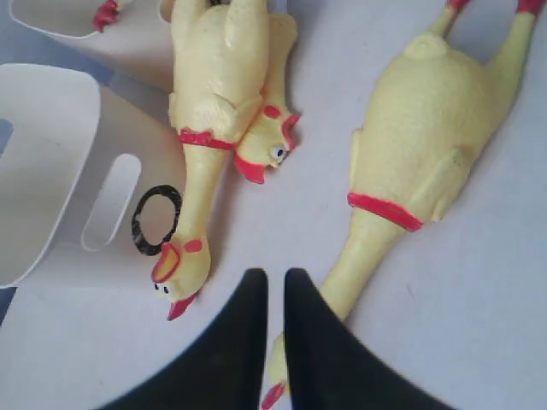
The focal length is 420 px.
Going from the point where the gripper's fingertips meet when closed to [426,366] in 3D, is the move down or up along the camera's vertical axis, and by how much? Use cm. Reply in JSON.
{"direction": "down", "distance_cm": 8.9}

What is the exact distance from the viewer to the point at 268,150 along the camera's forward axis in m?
0.38

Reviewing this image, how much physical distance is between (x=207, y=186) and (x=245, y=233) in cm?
5.8

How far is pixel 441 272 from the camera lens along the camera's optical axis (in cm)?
29.5

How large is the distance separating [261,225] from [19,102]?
311mm

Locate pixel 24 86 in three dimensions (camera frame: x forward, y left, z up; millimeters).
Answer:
(450, 262, 105)

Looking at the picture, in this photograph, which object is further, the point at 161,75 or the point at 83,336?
the point at 83,336

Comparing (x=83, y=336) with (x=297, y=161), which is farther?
(x=83, y=336)

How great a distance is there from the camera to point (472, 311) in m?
0.28

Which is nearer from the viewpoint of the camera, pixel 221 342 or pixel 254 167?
pixel 221 342

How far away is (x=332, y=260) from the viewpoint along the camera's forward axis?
0.34m

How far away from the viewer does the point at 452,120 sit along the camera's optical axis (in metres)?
0.26

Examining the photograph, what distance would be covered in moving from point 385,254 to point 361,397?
0.27m

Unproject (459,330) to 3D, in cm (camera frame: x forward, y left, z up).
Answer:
(28.0, -12.3, -9.6)

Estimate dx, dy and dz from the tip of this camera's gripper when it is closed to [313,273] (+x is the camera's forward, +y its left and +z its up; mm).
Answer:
(225, -32, -41)

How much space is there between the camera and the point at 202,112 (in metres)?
0.35

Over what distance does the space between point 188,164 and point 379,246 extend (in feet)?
0.59

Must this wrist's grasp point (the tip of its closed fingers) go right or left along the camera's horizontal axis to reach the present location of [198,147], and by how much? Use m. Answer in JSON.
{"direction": "left", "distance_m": 0.065}

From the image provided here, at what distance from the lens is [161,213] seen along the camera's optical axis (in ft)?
1.25

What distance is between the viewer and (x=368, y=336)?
0.31 m

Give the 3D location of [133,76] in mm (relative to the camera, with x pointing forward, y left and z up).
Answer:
(459, 150, 118)

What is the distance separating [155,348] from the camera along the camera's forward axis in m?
0.41

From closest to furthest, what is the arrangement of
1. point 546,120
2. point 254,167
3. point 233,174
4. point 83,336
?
point 546,120 → point 254,167 → point 233,174 → point 83,336

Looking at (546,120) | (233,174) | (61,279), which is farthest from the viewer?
(233,174)

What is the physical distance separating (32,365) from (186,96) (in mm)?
380

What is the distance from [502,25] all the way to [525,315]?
0.21 metres

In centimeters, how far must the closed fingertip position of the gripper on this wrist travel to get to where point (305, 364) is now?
4.7
